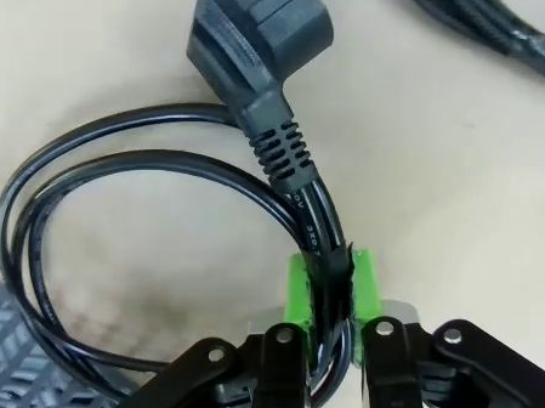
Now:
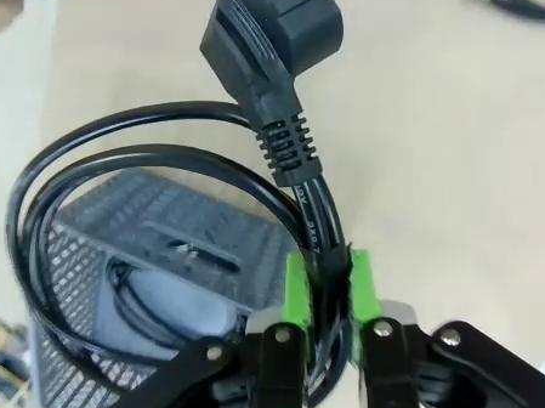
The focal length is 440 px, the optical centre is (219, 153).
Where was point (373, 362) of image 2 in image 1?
on the gripper
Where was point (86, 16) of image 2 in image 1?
out of view
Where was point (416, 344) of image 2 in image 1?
on the gripper
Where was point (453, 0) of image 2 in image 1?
out of view
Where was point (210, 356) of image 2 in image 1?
on the gripper
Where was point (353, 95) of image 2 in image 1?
hidden
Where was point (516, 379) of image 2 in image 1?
on the gripper
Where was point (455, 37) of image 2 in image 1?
[544, 301]
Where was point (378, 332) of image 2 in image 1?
on the gripper
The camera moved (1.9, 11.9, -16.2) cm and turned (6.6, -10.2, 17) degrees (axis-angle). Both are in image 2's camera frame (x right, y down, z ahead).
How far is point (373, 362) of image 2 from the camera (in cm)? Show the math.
In image 1: it moves with the camera, so can't triangulate
Depth by eye ≈ 8.5 cm
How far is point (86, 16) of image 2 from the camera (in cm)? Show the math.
In image 1: out of view, so can't triangulate
Depth by eye ≈ 36.0 cm
